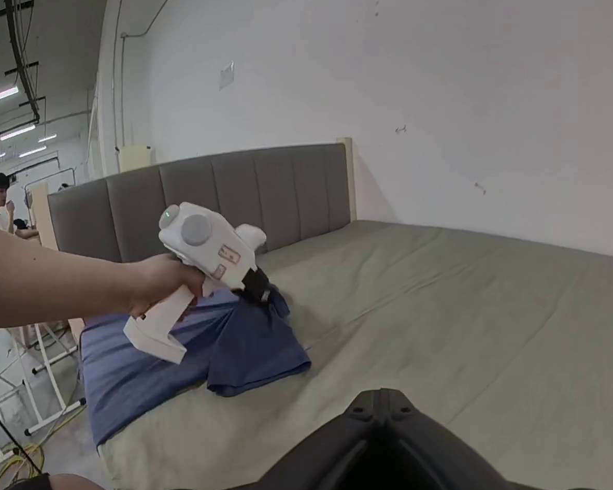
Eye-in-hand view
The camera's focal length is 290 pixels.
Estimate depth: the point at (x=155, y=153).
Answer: Roughly 11.7 ft
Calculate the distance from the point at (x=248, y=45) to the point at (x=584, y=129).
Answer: Roughly 6.2 ft
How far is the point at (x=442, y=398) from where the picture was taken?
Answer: Roughly 1.1 ft
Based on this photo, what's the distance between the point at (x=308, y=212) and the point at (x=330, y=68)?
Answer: Roughly 2.4 ft
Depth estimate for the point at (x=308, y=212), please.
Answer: Roughly 3.8 ft
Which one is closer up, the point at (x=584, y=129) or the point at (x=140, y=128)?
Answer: The point at (x=584, y=129)
